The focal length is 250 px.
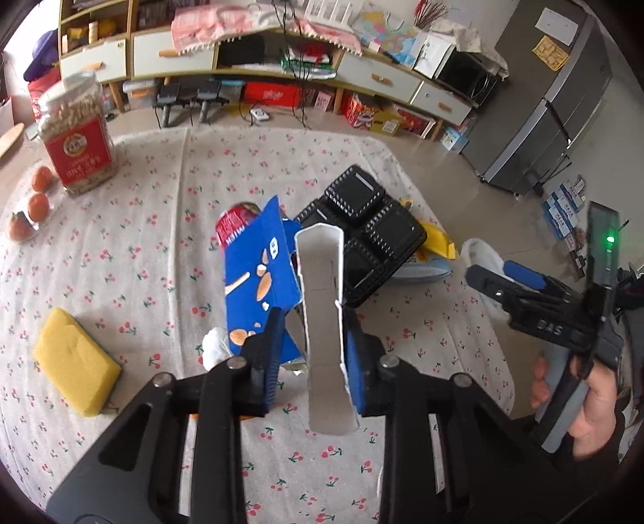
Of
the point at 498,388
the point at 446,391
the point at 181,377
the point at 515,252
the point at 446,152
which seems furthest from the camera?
the point at 446,152

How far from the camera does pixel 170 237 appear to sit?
0.23m

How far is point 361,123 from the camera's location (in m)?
1.13

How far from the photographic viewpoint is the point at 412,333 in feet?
0.85

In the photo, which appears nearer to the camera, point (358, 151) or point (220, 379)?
point (220, 379)

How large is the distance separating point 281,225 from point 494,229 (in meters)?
1.42

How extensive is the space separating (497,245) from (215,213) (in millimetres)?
1334

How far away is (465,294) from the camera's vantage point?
32.4 cm

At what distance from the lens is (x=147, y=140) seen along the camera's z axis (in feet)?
0.96

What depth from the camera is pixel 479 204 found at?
47.23 inches

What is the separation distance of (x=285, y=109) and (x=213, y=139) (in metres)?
0.90

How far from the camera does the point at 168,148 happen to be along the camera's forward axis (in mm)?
294

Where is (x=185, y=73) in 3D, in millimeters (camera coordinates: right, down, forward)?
(-534, -759, 739)

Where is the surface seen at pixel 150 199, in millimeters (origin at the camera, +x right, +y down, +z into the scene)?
(-192, -64, 246)

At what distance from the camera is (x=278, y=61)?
890mm

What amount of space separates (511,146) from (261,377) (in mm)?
1805

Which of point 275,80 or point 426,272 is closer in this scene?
point 426,272

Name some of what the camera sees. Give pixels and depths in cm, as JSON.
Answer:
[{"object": "white tissue", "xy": [215, 346], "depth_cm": 17.9}]
